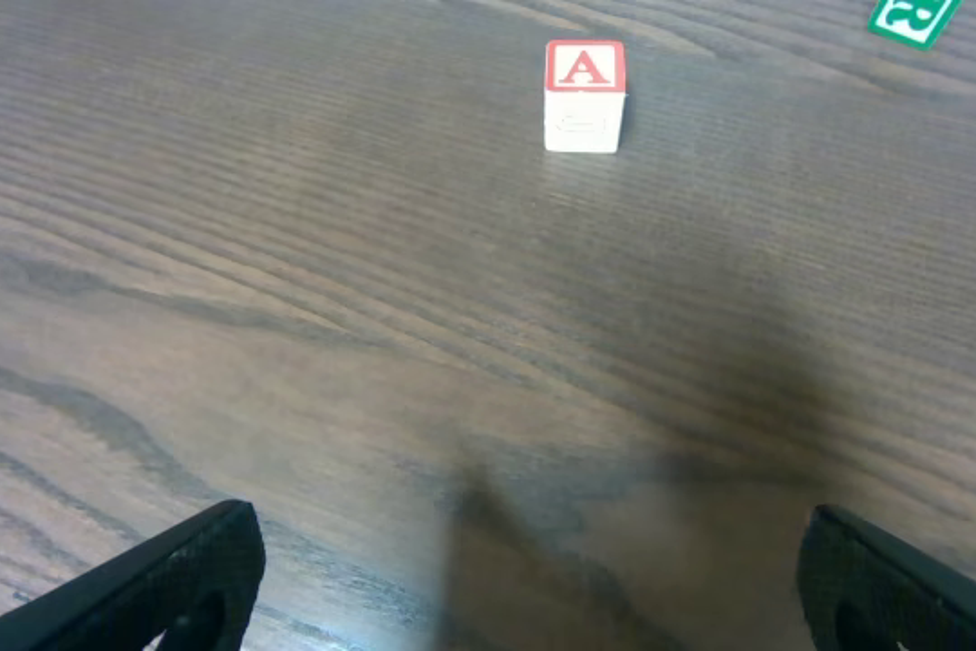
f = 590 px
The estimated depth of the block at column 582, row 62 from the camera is 0.22m.
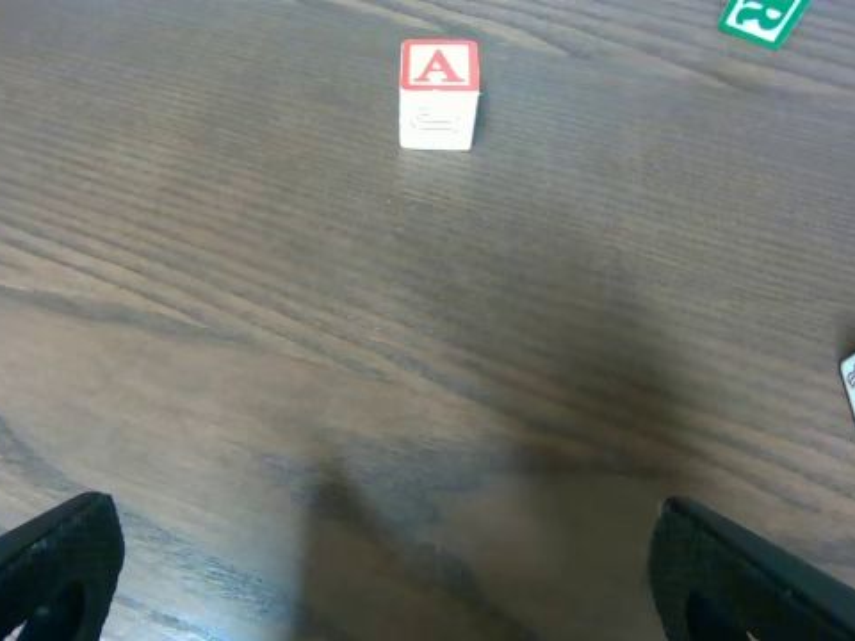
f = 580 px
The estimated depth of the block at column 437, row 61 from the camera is 0.22m.
